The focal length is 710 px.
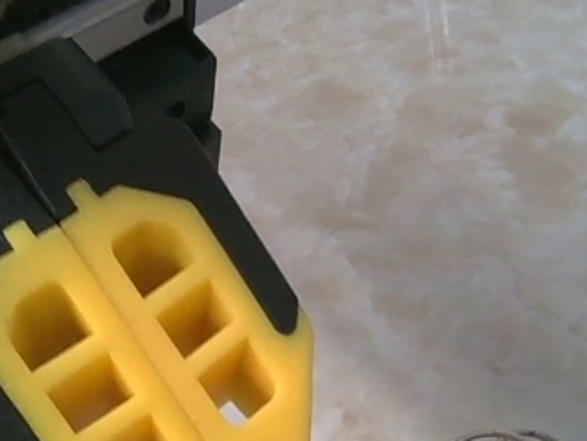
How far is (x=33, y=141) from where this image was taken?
0.339ft

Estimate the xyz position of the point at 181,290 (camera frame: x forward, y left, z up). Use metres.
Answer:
(0.106, 0.017, -0.011)

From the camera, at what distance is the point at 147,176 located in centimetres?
10.8

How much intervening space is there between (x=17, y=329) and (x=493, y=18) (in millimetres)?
565

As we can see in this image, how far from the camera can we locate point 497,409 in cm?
34.2

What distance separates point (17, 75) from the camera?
10.6cm

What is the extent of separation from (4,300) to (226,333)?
33 millimetres

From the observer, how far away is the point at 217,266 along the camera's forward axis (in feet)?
0.356

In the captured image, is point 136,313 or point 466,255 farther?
point 466,255

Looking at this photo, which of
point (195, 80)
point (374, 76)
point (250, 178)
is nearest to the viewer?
point (195, 80)

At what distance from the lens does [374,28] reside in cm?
63.1

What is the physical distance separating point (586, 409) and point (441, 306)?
0.297ft

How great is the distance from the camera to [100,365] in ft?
0.329

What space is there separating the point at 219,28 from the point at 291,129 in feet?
0.673

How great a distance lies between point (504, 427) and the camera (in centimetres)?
33.4

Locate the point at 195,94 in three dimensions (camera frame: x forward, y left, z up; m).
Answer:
(0.151, 0.021, 0.026)

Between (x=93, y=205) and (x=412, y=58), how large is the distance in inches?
20.09

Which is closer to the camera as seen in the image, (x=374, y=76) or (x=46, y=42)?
(x=46, y=42)

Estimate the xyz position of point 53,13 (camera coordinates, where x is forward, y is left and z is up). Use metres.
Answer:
(0.121, 0.041, 0.035)

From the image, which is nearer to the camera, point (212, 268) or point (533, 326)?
point (212, 268)

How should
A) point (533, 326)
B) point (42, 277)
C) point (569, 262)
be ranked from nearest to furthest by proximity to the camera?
point (42, 277), point (533, 326), point (569, 262)

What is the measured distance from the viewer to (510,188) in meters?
0.452
